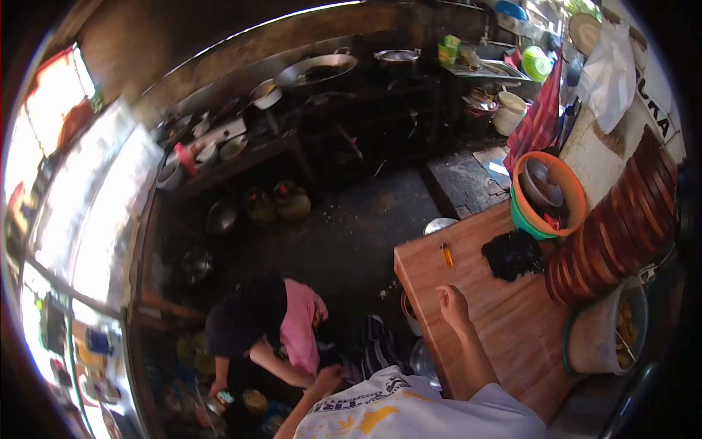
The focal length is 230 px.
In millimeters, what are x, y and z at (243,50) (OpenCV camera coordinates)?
(-786, -1226, 1217)

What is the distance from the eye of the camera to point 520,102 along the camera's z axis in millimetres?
1605

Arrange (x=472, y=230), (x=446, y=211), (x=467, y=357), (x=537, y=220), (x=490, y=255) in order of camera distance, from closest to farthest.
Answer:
(x=467, y=357) → (x=537, y=220) → (x=490, y=255) → (x=472, y=230) → (x=446, y=211)

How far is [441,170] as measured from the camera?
1877 mm

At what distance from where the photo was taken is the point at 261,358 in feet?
1.999

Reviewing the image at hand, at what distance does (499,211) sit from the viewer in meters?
0.731

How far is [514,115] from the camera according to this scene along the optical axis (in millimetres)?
1560

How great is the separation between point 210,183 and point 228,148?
1.746ft

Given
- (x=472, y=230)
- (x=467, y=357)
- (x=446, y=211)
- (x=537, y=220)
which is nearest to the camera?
(x=467, y=357)

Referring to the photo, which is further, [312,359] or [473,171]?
[473,171]

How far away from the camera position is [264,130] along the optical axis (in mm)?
1227

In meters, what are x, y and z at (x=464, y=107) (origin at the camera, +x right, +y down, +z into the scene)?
(1.081, -0.994, 1.740)

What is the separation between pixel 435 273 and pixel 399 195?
1249 mm

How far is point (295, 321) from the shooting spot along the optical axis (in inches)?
28.30

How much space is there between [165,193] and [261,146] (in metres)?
0.769

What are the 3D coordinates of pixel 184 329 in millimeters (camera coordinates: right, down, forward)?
(-1127, 795, 1084)

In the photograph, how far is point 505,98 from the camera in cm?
166.6

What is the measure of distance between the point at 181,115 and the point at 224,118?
1.913 feet

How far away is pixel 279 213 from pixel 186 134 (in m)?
0.989

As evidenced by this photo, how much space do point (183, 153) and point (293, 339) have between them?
1305mm

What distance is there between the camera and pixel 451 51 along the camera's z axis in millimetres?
1395

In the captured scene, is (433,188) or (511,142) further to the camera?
(433,188)

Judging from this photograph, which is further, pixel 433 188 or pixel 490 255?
pixel 433 188
